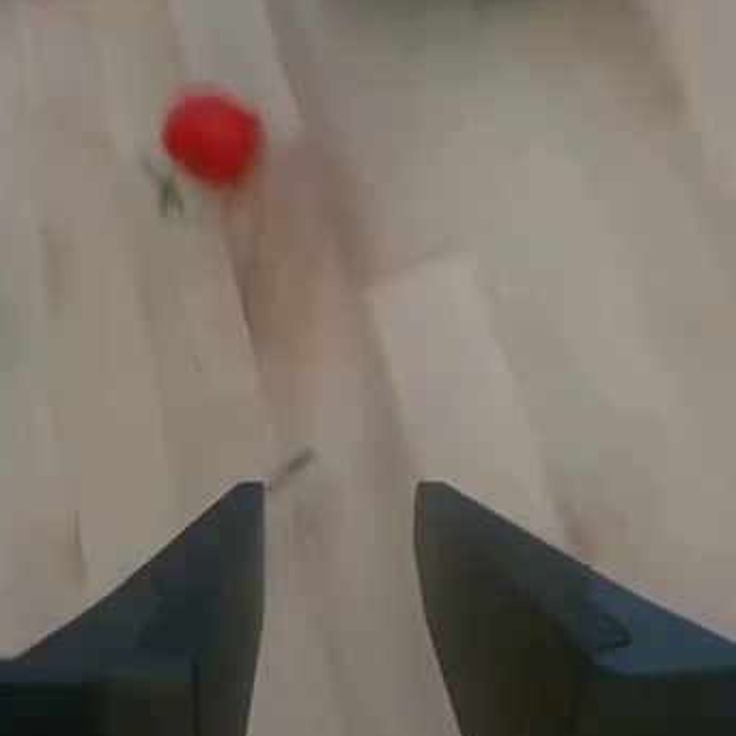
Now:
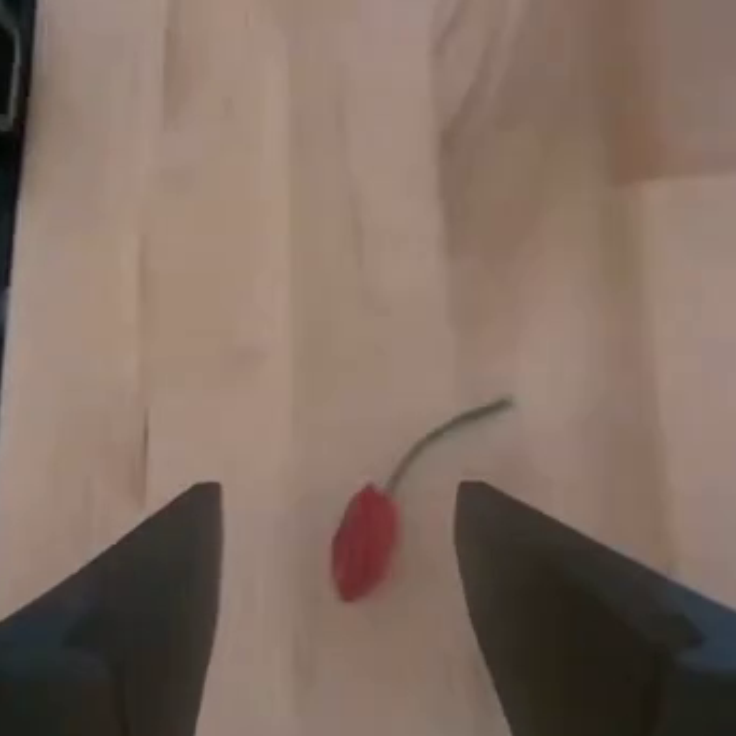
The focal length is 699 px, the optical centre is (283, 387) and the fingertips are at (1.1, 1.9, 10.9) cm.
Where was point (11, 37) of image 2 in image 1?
out of view
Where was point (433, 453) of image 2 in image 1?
[273, 501]
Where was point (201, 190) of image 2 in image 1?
[87, 352]
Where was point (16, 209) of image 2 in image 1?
out of view
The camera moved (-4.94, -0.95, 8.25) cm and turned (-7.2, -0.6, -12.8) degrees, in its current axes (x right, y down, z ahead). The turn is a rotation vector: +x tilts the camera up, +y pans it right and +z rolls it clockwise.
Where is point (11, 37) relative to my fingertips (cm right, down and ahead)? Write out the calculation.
Same point in image 1: out of view, so can't triangulate
Estimated depth: about 25.9 cm
Right of the camera: about -10.2 cm
Down from the camera: about -13.1 cm
Offset = (right, down, depth) - fingertips = (-10.2, -13.1, 25.9) - (1.1, 1.9, 10.9) = (-11.3, -15.0, 15.0) cm
Between the fingers? no
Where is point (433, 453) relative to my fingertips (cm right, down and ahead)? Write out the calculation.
Same point in image 1: (273, 501)
Lens distortion: small
Corrected for the turn = (273, 501) rotated by (7.2, 0.6, 12.8) degrees = (265, 409)
Disparity in x = 265 - 433 = -168 px
Pixels from centre = 265 - 283 = -18 px
Depth = (focal length * move right - pixels from centre * move ahead) / disparity = (699 * (-4.94) - (-18) * 8.25) / (-168) = (-3453.06 - (-148.5)) / (-168) = -3304.56 / (-168) = 19.7 cm
Right of the camera = (x - centre x) * depth / focal length = (433 - 283) * 19.7 / 699 = 4.2 cm
Down from the camera = (y - centre y) * depth / focal length = (453 - 387) * 19.7 / 699 = 1.9 cm
Offset = (right, down, depth) - fingertips = (4.2, 1.9, 19.7) - (1.1, 1.9, 10.9) = (3.1, 0.0, 8.8) cm
Between the fingers? no
